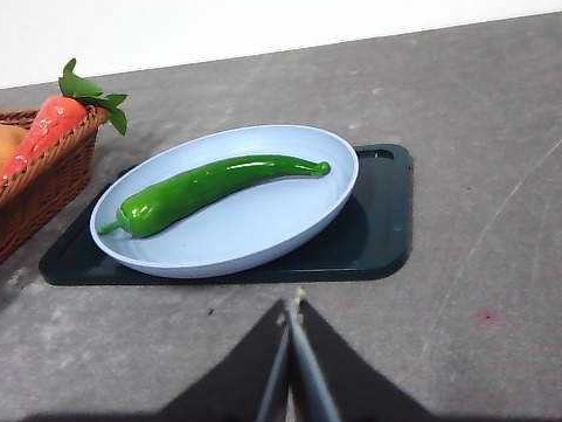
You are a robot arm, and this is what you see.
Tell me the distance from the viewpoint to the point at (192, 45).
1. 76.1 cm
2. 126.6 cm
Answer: 1
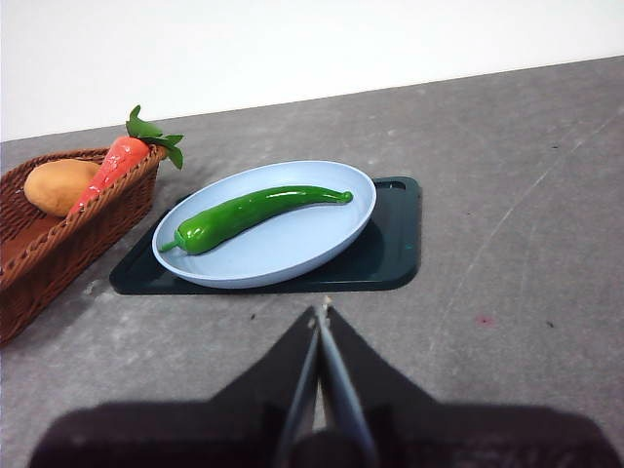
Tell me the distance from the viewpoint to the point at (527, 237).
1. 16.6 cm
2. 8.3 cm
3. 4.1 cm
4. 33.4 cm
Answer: 4
